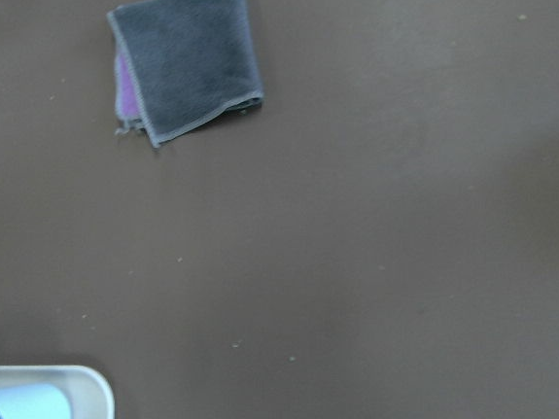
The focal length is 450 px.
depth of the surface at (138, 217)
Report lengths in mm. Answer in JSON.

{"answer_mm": 392}

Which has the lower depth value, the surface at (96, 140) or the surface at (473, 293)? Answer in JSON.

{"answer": "surface at (473, 293)"}

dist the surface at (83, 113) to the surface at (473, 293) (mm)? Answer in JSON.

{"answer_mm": 372}

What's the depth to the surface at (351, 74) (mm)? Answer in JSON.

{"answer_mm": 386}

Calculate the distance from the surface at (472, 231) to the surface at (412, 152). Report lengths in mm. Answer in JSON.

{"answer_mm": 78}

